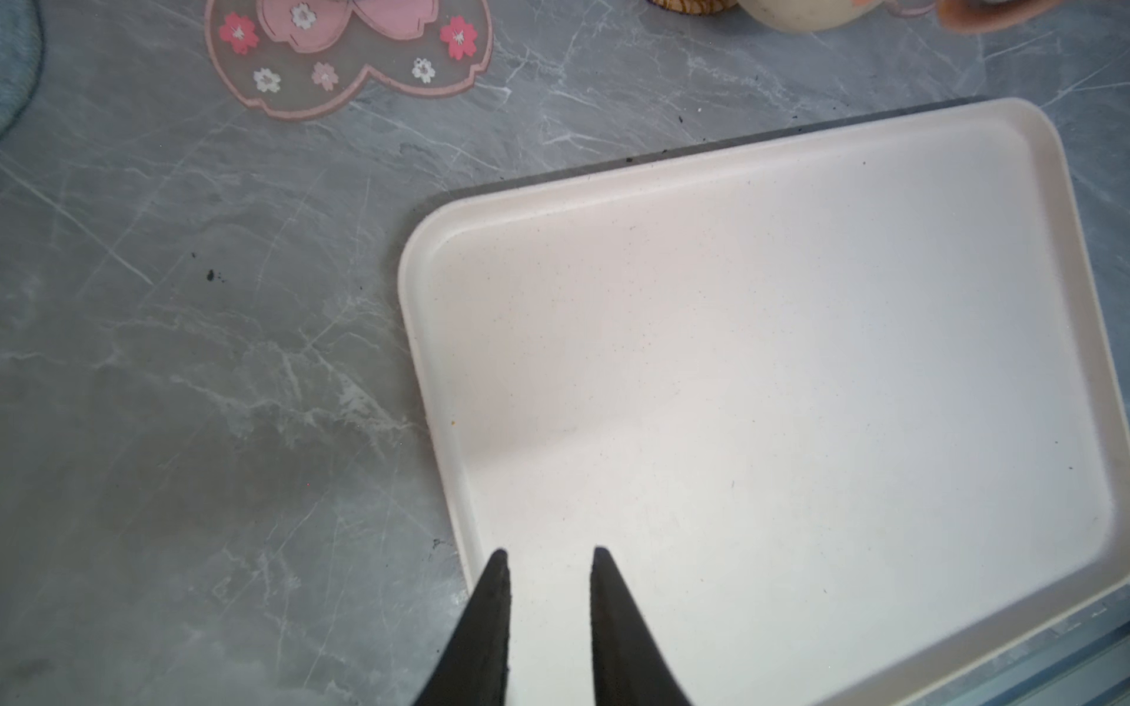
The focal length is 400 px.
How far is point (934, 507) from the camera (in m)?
0.22
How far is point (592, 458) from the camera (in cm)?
18.5
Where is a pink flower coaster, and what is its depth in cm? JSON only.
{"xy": [296, 52], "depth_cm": 17.1}
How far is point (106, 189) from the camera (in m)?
0.16
